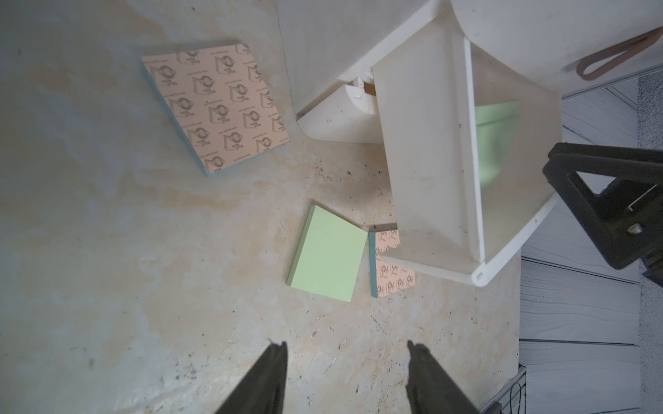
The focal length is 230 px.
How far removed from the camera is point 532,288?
651mm

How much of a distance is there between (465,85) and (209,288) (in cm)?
21.5

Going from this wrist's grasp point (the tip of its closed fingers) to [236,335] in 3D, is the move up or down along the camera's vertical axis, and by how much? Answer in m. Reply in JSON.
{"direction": "down", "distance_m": 0.043}

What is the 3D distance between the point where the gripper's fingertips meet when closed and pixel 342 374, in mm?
203

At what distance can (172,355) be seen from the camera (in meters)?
0.166

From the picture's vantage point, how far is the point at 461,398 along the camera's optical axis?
6.4cm

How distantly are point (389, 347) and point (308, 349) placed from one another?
5.14 inches

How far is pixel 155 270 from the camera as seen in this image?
0.161m

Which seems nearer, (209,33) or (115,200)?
(115,200)

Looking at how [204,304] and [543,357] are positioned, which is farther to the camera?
[543,357]

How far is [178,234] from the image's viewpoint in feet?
0.555

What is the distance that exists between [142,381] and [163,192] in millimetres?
120

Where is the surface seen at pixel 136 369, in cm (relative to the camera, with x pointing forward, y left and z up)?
(15.4, 13.4, -9.6)

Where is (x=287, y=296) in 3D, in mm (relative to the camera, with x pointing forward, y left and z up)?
(222, 47, -72)

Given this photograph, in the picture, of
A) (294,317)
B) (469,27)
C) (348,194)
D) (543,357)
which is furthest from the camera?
(543,357)

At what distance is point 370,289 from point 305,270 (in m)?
0.105

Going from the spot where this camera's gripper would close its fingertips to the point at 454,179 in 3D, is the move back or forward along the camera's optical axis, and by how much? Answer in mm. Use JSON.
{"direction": "forward", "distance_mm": 45}

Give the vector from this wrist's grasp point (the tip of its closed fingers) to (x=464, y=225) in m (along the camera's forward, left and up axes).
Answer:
(0.051, -0.081, 0.045)

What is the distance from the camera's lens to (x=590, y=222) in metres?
0.151

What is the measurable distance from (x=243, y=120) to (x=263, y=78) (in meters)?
0.049

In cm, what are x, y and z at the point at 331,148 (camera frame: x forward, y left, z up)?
(25.4, 0.5, 6.9)

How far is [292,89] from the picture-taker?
223mm

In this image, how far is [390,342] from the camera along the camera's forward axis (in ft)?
1.021

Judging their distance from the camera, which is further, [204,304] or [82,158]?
[204,304]

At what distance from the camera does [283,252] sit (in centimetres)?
22.0

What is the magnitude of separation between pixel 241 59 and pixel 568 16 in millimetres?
205

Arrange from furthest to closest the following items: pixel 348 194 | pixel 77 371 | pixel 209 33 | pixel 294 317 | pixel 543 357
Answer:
pixel 543 357 → pixel 348 194 → pixel 294 317 → pixel 209 33 → pixel 77 371
